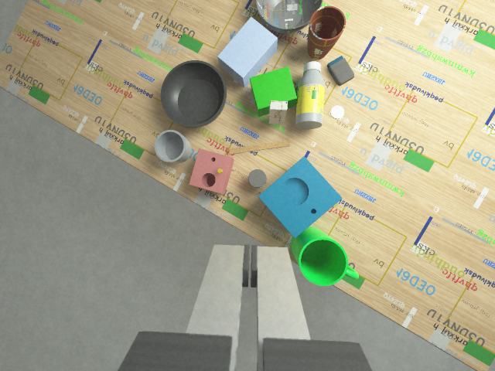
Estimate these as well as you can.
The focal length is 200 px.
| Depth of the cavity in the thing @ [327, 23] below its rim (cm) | 6.2 centimeters |
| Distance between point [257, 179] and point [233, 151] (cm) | 8.1 centimeters |
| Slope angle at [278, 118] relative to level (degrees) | 90° |
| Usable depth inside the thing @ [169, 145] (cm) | 3.1 centimeters |
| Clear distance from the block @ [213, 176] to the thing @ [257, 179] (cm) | 3.9 centimeters |
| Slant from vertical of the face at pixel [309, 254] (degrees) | 90° |
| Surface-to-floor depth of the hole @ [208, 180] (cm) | 3.2 centimeters |
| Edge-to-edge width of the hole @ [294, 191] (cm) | 4.7 centimeters |
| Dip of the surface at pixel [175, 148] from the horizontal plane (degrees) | 0° |
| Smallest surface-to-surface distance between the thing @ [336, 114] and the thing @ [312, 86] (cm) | 2.5 centimeters |
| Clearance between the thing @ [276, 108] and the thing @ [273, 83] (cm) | 0.5 centimeters |
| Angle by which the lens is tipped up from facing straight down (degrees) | 5° |
